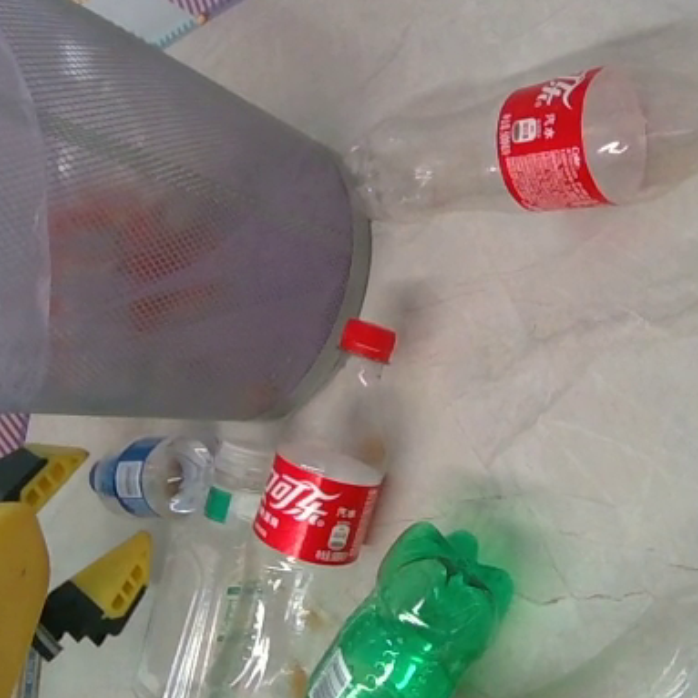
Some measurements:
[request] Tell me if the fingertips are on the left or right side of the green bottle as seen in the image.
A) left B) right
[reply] A) left
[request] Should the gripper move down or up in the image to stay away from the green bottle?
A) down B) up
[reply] B) up
